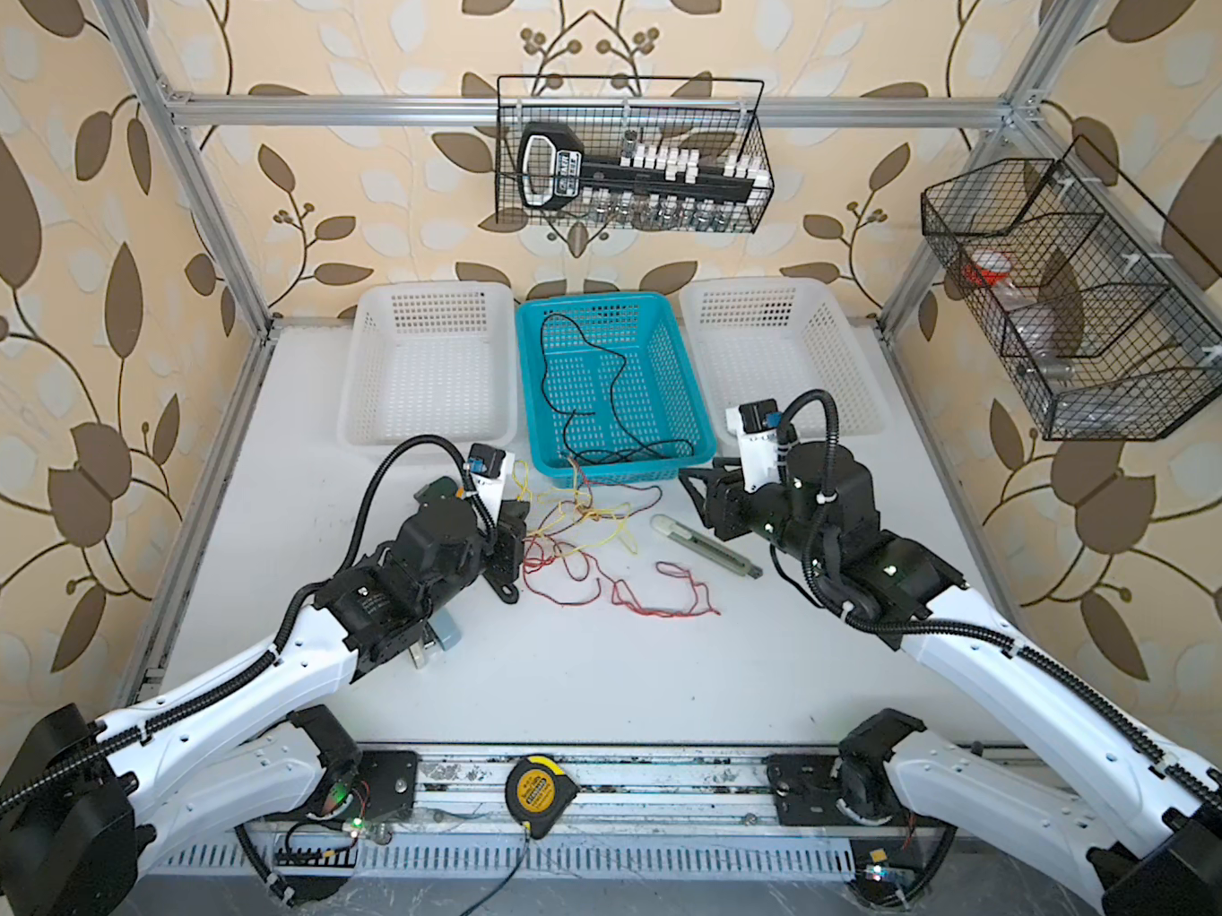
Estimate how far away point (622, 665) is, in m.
0.846
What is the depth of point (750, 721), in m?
0.804
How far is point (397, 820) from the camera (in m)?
0.730
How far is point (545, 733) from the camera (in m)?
0.800
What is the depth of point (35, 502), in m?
0.725
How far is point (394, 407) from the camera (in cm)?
110.5
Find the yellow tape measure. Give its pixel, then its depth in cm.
(537, 788), 72.5 cm
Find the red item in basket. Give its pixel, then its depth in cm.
(992, 268), 81.9 cm
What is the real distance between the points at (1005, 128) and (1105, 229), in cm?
24.9
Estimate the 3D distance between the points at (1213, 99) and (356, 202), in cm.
105.4
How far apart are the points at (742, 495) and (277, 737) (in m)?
0.513
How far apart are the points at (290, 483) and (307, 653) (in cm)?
53.3
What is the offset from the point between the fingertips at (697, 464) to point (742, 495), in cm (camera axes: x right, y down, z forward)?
2.2, 2.0, -10.0
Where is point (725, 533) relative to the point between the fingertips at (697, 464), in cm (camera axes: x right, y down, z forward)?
0.7, 6.2, -9.1
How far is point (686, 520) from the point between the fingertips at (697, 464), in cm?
21.0
